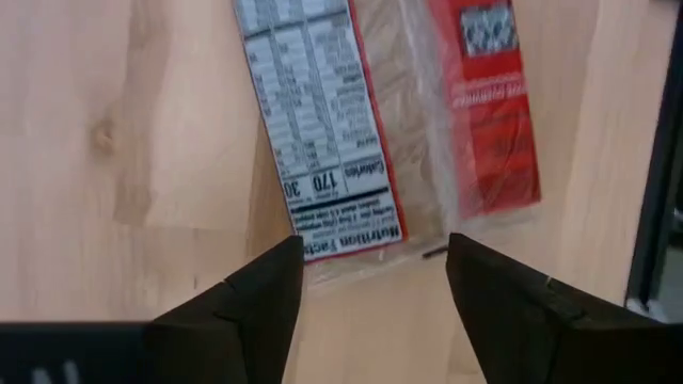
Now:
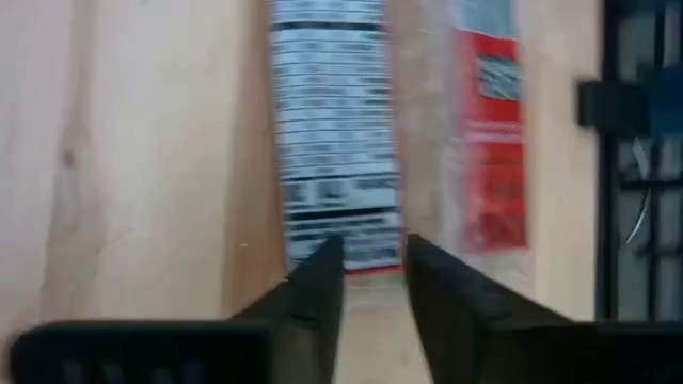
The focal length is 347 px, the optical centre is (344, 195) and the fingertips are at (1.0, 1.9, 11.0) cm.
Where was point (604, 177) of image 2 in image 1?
[677, 73]
